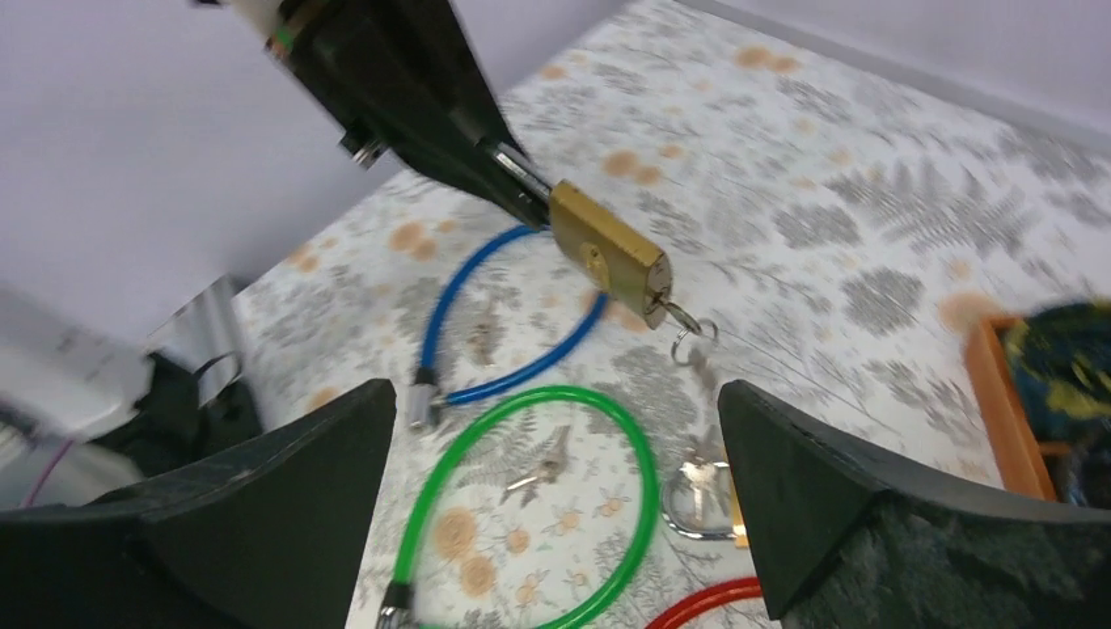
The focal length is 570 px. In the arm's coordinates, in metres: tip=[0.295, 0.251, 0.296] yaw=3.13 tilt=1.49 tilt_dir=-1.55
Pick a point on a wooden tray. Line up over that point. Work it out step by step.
Wooden tray: pixel (1019, 452)
Spot straight below the gripper: (704, 585)
Offset right in the image ≈ 0.192 m
Offset up in the image ≈ 0.051 m
Image right, in the arm's axes = (cos(yaw), sin(yaw)) = (cos(3.13), sin(3.13)) = (-1.000, 0.012)
Image up, in the arm's axes = (-sin(yaw), cos(yaw)) = (-0.012, -1.000)
Move = offset right · image right + offset up · image up = 0.192 · (-1.000, 0.012) + 0.051 · (-0.012, -1.000) = (-0.193, -0.049) m
New position = tip + move = (0.295, 0.251) + (-0.193, -0.049) = (0.102, 0.202) m
Distance to move = √((-0.193)² + (-0.049)²) = 0.199 m
Already lined up (within 0.02 m)? 0.199 ≥ 0.02, so no
